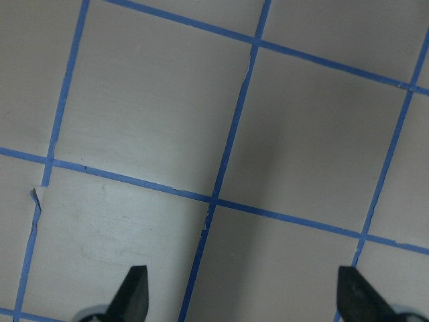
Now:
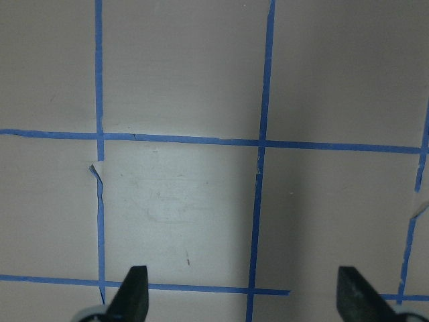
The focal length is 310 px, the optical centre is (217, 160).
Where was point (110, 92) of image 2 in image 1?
[70, 119]
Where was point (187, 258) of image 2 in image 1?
hidden
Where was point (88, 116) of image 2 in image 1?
[42, 138]
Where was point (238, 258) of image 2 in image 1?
[168, 311]
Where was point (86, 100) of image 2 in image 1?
[43, 123]
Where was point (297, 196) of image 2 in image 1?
[238, 259]
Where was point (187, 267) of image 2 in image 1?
hidden
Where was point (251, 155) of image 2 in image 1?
[201, 211]
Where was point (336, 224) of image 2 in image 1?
[270, 293]
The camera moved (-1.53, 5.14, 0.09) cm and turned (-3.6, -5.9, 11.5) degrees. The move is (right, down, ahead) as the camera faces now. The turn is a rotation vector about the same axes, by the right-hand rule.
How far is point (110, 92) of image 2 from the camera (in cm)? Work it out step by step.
Match in image 1: (70, 119)
Lens distortion: small
With the camera's turn undone = (70, 119) rotated by (3.6, 5.9, -11.5) degrees = (99, 127)
Disparity in y = 127 - 92 = 35 px
Pixels from centre = 127 - 160 = -33 px
Depth = (focal length * move down - pixels from centre * move ahead) / disparity = (310 * 5.14 - (-33) * 0.09) / 35 = (1593.4 - (-2.97)) / 35 = 1596.37 / 35 = 45.6 cm
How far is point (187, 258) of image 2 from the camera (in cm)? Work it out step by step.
Match in image 1: hidden, so can't triangulate
Estimated depth ~ 48.9 cm
